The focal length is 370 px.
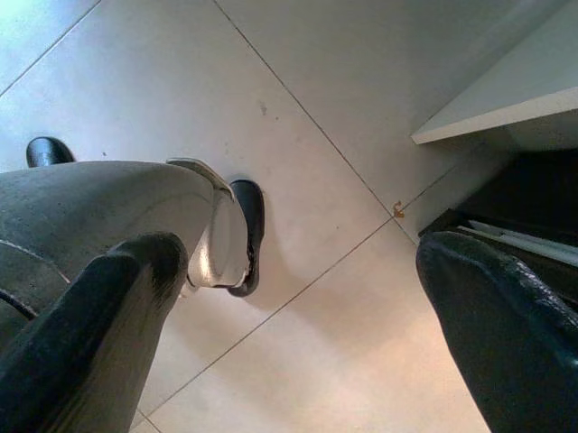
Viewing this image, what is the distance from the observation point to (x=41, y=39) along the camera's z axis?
0.56 m

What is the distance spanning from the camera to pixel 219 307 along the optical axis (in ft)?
2.06

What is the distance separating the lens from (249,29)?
560 mm

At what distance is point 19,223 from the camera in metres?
0.10

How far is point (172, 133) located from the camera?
0.58m

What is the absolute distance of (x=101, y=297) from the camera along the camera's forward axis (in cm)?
6.5

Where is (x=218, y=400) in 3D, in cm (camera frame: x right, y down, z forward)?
(-12.7, 33.6, 65.2)

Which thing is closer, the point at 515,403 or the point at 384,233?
the point at 515,403

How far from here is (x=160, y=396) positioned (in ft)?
2.14

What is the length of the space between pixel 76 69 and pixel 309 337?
0.58m

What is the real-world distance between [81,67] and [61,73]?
0.03m

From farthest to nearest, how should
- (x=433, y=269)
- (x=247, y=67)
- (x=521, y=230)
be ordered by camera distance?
(x=247, y=67), (x=521, y=230), (x=433, y=269)

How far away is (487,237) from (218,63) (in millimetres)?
467

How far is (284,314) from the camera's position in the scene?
0.63m

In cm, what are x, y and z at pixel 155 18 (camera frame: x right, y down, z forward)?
(-20.4, -29.6, 55.7)

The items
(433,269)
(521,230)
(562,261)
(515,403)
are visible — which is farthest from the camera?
(521,230)

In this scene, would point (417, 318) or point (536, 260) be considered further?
point (417, 318)

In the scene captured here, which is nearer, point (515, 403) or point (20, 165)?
point (515, 403)

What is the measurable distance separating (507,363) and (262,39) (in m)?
0.58

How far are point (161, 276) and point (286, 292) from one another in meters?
0.55

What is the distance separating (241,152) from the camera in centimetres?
59.4

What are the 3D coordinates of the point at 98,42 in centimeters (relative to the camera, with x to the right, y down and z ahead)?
(-29.4, -26.2, 56.2)

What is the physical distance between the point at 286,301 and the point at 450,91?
43.3cm
